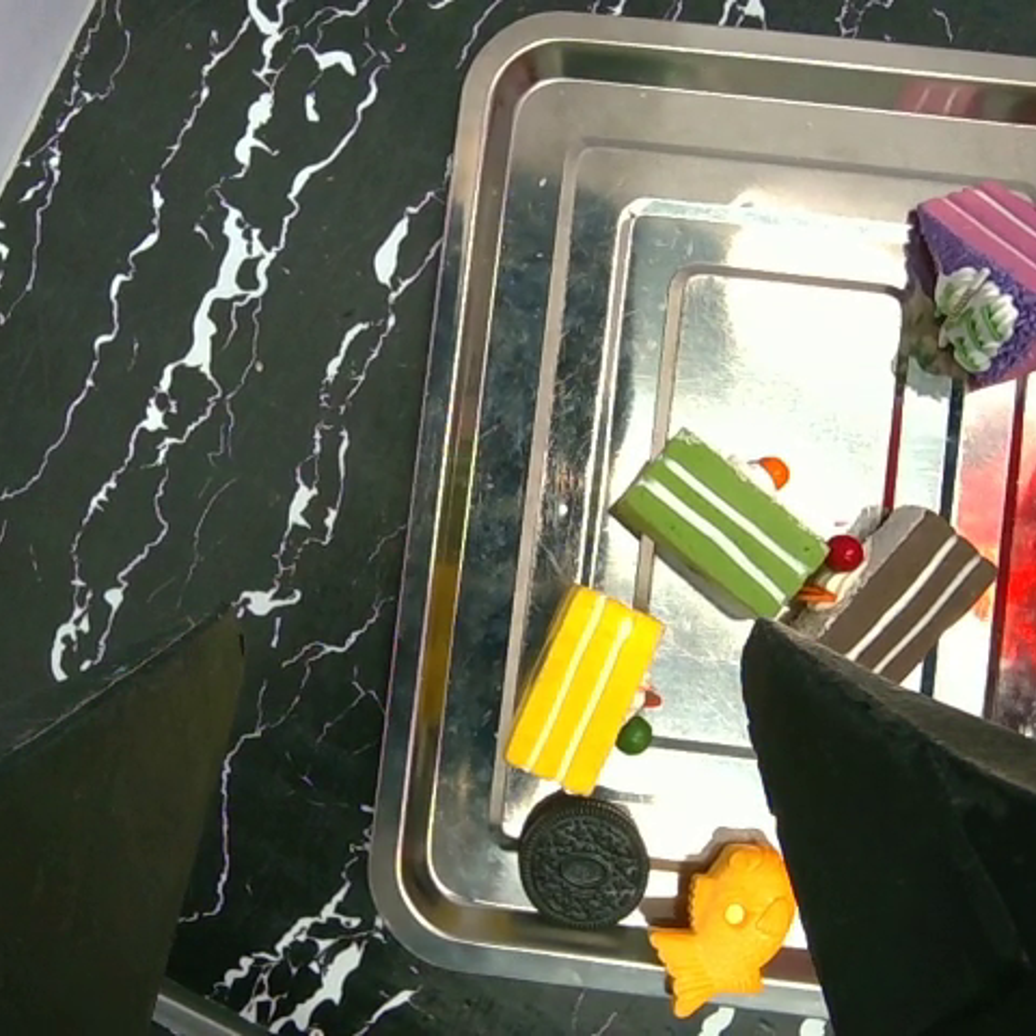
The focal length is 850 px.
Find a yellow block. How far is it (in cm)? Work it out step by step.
Location: (603, 642)
Edges: (543, 777), (619, 603)
Size in pixels = sqrt((619 - 543)**2 + (777 - 603)**2) = 190 px
Real size ~ 6.3 cm
Depth = focal length * real size / size in pixels = 850 * 6.3 / 190 = 28.2 cm
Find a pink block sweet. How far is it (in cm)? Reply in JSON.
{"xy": [1028, 292], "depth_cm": 26.4}
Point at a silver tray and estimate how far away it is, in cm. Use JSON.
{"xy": [683, 199], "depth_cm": 31.3}
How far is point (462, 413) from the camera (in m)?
0.310
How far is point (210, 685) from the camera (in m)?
0.134
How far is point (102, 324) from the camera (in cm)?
32.0
